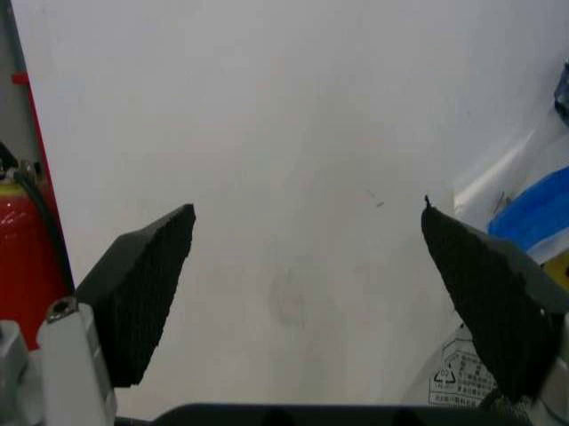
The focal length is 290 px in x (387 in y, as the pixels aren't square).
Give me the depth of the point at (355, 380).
54.9 cm
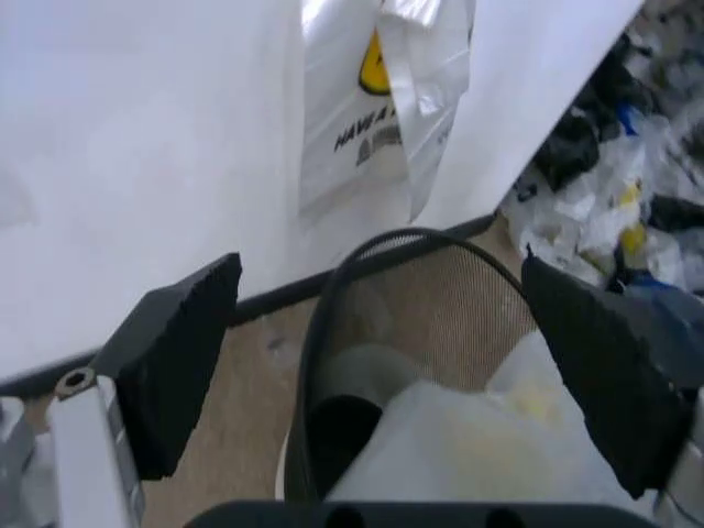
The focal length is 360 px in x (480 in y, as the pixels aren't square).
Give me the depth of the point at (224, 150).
40.0 cm
